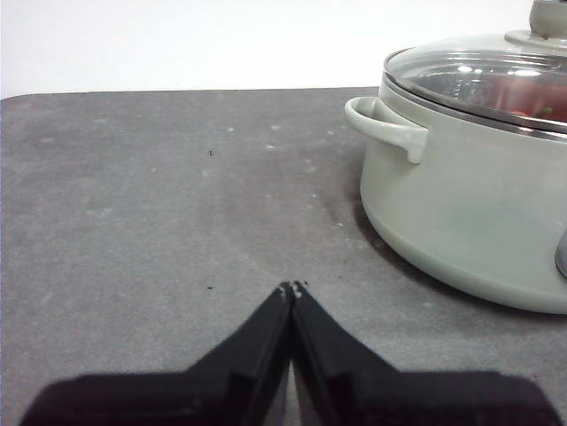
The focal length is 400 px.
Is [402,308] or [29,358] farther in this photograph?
[402,308]

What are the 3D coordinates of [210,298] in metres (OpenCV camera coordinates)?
(-0.057, 0.061, 0.290)

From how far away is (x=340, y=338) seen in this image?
0.092m

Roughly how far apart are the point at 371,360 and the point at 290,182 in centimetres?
36.6

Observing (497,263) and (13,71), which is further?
(13,71)

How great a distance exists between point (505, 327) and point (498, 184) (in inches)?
4.10

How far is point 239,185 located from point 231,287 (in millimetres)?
159

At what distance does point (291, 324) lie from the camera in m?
0.112

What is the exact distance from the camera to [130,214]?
378mm

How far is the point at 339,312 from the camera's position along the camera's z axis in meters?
0.283

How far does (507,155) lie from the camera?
0.230 metres

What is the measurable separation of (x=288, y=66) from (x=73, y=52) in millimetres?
362

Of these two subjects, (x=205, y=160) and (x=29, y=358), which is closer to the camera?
(x=29, y=358)

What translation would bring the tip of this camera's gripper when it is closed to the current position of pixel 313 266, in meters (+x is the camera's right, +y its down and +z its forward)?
(0.019, 0.016, 0.191)

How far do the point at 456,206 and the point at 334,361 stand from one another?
0.678 feet

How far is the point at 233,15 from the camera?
2.236 feet

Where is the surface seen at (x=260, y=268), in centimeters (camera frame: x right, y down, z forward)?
(-2.4, 4.4, 32.0)

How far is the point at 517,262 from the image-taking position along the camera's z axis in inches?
9.97

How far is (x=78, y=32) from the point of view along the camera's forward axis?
64.7 centimetres

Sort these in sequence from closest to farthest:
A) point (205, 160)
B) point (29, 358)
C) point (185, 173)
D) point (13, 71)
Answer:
point (29, 358), point (185, 173), point (205, 160), point (13, 71)

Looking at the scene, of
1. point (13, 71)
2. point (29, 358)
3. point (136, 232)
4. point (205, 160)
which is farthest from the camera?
point (13, 71)

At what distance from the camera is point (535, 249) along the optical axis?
0.804 feet

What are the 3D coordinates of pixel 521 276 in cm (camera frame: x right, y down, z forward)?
(14.7, 4.0, 25.7)

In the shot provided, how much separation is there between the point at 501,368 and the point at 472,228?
87 mm

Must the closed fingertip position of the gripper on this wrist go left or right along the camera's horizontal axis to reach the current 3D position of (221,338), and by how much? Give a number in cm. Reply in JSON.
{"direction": "left", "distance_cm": 4.4}

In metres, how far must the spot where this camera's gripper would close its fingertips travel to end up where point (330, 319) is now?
0.032

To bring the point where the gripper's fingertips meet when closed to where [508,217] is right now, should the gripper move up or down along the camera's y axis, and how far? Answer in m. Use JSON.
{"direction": "up", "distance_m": 0.024}
